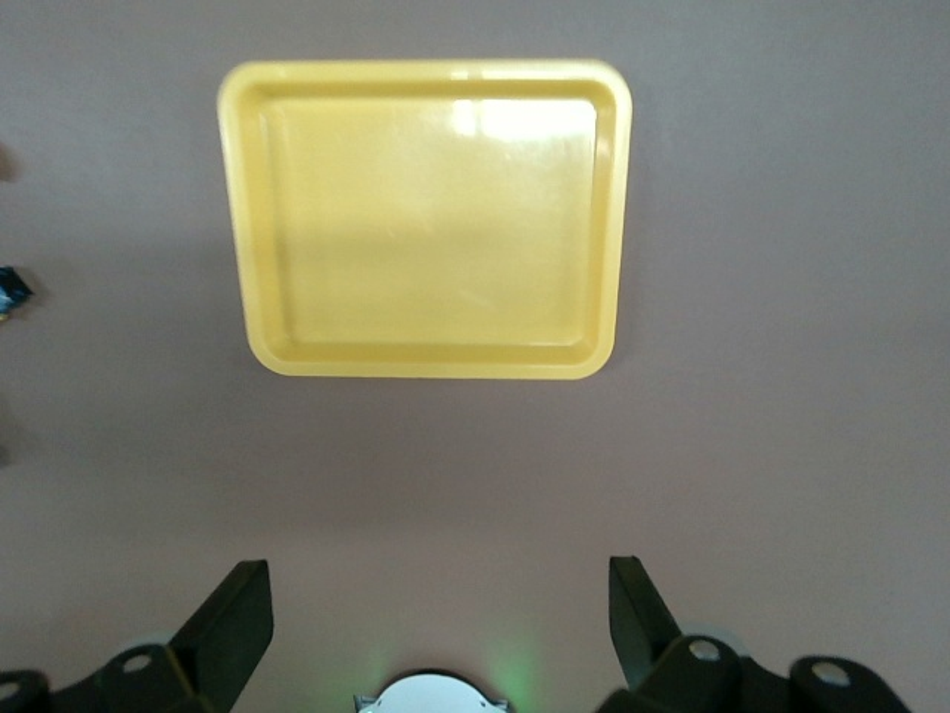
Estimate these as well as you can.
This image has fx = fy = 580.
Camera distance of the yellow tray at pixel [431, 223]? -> Close to 0.513 metres.
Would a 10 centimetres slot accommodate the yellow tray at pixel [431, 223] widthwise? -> No
